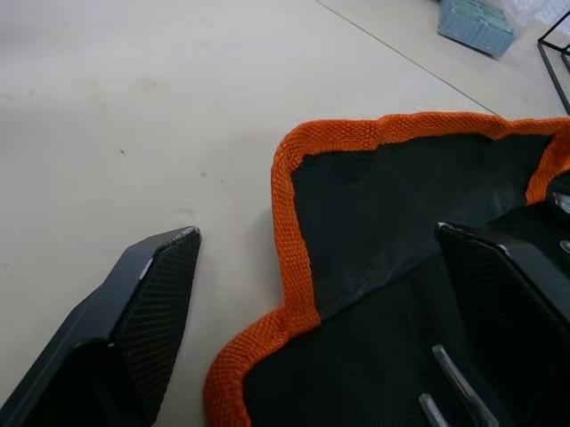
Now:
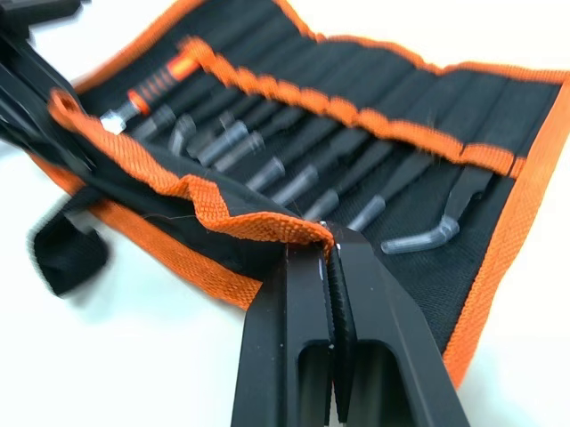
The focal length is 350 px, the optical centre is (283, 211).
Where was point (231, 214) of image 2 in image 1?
moved
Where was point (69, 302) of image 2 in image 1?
out of view
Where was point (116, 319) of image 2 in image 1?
out of view
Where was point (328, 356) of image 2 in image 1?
on the gripper
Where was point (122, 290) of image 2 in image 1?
out of view
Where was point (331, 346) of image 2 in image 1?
on the gripper
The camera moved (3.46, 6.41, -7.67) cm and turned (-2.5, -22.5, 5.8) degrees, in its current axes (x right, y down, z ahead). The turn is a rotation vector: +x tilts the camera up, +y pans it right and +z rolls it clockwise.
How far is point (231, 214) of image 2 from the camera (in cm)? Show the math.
Same point in image 1: it moved, so can't triangulate
Depth by eye ≈ 8.6 cm
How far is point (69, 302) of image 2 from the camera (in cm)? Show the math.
Same point in image 1: out of view, so can't triangulate
Depth by eye ≈ 11.4 cm
